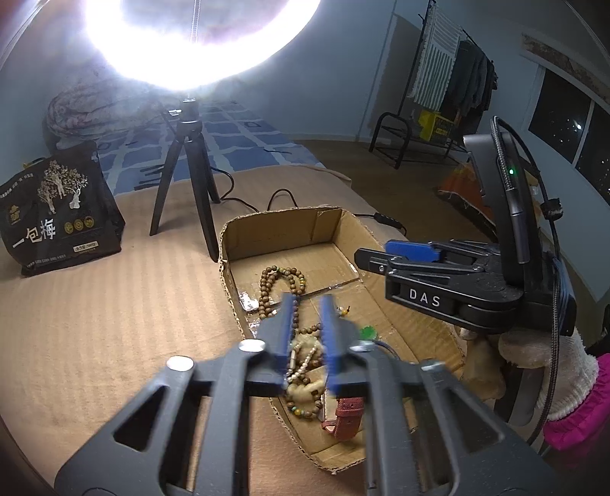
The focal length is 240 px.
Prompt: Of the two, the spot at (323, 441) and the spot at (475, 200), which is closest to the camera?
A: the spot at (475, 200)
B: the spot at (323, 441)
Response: B

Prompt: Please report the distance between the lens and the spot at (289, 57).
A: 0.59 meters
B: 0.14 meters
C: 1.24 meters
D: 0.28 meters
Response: C

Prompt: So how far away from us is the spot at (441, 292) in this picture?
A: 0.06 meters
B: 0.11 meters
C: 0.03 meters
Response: B

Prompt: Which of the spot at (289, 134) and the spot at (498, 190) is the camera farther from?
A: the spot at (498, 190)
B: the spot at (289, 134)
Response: B

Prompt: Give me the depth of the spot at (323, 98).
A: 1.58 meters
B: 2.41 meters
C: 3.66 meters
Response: A

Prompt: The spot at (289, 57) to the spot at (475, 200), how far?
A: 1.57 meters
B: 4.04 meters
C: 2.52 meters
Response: A

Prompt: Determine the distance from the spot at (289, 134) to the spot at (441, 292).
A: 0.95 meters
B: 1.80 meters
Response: B

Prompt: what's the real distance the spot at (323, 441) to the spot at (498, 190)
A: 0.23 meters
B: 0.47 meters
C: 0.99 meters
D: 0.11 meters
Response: A

